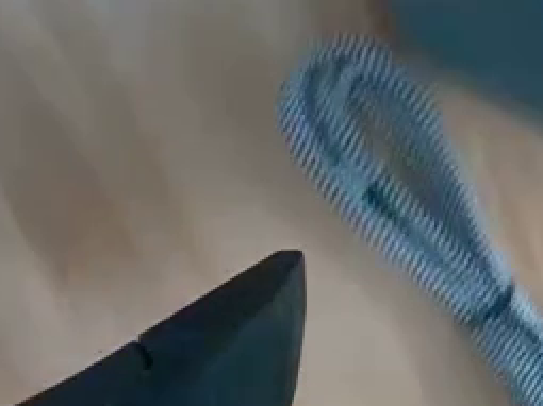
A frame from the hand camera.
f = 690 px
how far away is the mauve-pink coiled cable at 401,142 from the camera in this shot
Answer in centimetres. not in this picture
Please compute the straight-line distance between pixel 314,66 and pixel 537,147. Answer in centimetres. around 8 cm
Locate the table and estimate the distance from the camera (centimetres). 50,158, 18 cm
